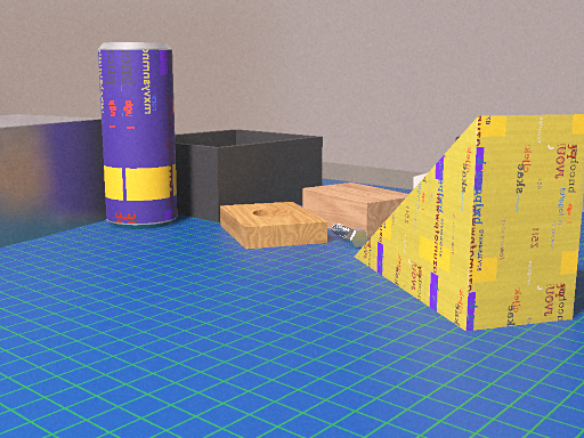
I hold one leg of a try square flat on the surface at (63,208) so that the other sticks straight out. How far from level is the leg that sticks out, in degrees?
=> 0
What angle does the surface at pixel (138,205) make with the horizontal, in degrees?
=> 90
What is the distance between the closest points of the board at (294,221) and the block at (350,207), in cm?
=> 0.7
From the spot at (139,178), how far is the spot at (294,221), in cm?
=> 12.1
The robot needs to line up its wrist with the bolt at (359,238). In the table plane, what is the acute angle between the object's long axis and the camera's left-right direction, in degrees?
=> 67
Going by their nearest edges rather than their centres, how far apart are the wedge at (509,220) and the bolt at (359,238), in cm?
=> 1.9
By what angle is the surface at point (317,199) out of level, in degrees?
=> 89
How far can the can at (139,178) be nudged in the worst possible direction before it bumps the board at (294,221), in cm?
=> 3.5
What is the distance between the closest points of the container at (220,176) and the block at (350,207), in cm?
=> 4.4
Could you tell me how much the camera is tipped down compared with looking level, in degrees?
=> 12
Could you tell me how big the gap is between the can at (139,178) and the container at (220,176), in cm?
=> 1.3
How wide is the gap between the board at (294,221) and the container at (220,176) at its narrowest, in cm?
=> 1.1
